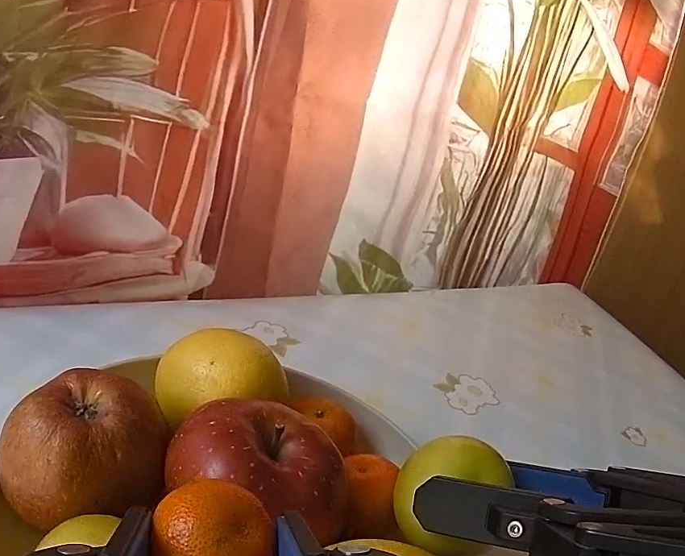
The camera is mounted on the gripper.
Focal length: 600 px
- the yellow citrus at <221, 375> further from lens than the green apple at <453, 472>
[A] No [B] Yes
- [B]
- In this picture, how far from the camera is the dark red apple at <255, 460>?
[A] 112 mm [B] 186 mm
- [B]
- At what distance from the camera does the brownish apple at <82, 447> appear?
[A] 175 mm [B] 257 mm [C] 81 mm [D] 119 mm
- [A]
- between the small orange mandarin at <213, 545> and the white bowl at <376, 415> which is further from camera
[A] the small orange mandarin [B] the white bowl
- [B]
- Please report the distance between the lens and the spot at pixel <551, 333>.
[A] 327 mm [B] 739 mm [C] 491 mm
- [C]
